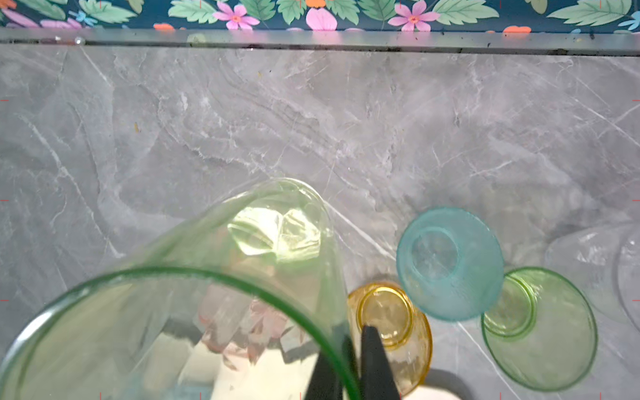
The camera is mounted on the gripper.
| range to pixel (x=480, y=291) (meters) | 0.242 |
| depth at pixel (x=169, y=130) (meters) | 0.454 |
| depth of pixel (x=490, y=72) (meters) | 0.358 |
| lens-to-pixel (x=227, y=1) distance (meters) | 0.412 |
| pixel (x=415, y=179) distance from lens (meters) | 0.369 |
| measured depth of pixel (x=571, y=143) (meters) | 0.331 |
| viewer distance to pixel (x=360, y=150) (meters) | 0.388 |
